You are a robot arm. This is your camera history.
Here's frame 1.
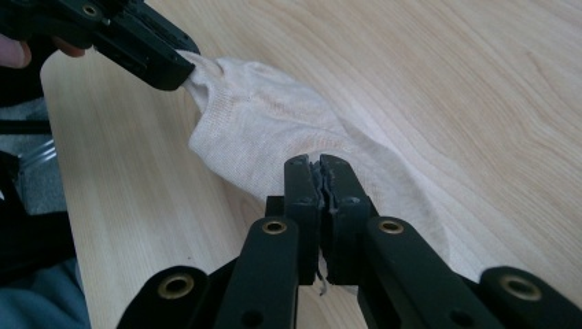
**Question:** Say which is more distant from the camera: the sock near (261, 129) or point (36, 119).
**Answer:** I think point (36, 119).

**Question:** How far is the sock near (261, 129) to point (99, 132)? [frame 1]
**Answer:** About 18.6 cm apart.

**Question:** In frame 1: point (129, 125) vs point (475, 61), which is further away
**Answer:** Point (129, 125) is further.

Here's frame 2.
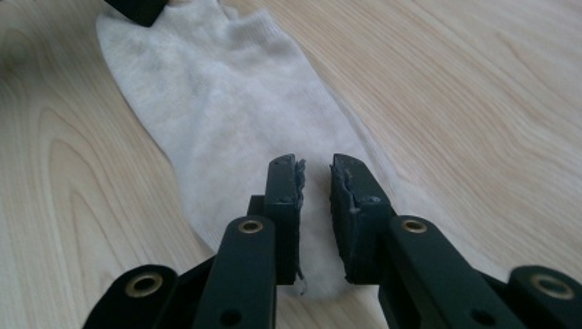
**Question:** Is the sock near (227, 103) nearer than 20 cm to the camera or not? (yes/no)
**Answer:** yes

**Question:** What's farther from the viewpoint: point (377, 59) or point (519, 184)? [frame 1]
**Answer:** Point (377, 59), it's more distant.

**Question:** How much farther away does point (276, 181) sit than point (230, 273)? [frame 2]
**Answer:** Approximately 2.9 cm.

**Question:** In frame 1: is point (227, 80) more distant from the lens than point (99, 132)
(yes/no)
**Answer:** no

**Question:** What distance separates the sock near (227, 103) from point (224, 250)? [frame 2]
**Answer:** About 9.8 cm.

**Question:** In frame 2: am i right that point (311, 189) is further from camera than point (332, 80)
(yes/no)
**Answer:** no

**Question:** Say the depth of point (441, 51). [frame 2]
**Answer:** That's 15.7 cm.

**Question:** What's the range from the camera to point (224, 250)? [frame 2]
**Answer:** Roughly 6.2 cm from the viewpoint.

